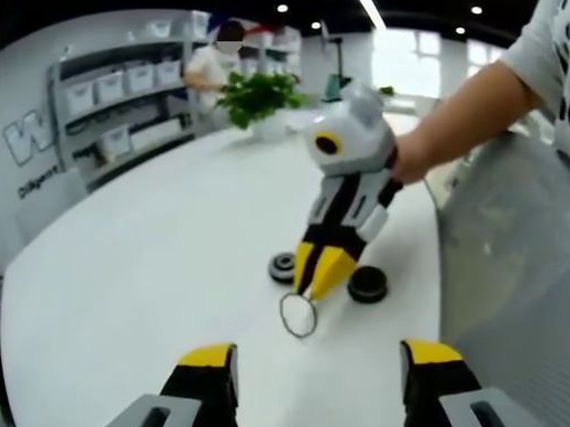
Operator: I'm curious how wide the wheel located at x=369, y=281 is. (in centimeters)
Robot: 4.0 centimeters
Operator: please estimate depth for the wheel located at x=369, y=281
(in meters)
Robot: 0.237 meters
